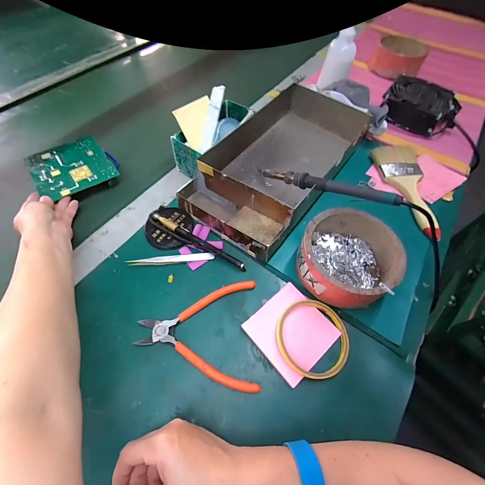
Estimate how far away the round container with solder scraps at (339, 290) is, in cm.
33.3
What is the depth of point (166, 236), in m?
0.37
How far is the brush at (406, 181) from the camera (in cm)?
42.5
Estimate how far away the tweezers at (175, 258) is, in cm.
35.1
